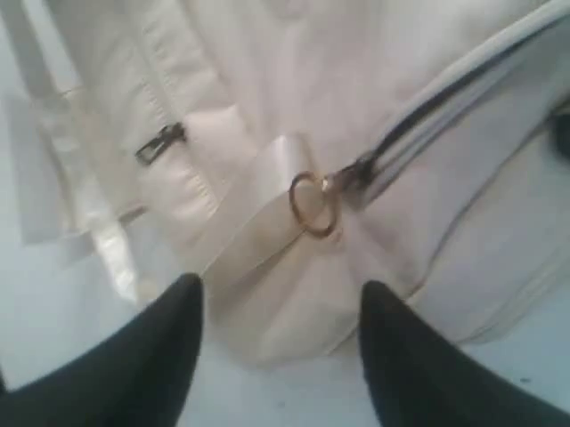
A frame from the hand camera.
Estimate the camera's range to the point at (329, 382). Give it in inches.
About 12.5 in.

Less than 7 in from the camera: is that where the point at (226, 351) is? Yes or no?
No.

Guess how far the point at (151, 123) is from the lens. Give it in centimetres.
It's roughly 27.7 cm from the lens.

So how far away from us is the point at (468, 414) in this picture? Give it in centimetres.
Close to 6.3 cm.

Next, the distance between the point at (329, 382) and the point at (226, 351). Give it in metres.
~0.078 m

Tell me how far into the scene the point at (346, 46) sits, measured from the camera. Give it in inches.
I'd estimate 9.5 in.

